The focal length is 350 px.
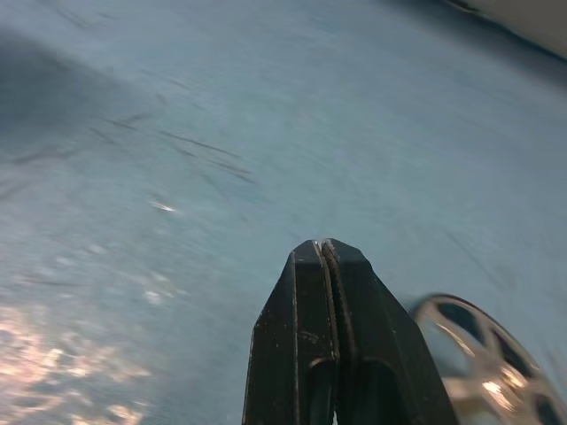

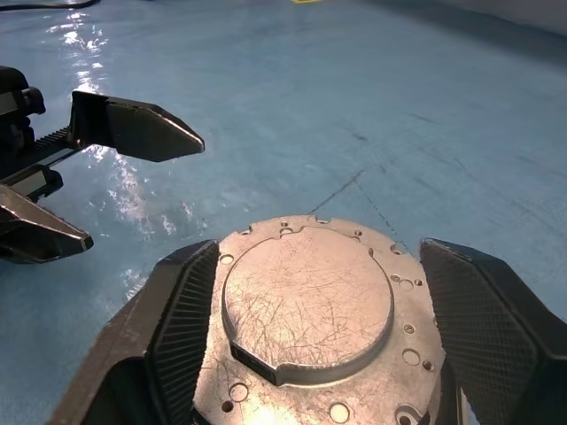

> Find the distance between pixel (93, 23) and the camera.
55.0 centimeters
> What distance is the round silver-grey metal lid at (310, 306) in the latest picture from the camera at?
10.4 centimeters
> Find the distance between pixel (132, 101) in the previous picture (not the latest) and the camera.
21.1 centimeters
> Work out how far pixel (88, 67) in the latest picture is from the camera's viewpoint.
40.5 centimeters
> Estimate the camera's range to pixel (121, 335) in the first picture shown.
13.8 centimeters
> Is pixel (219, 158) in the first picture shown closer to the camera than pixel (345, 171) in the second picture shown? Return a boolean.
True
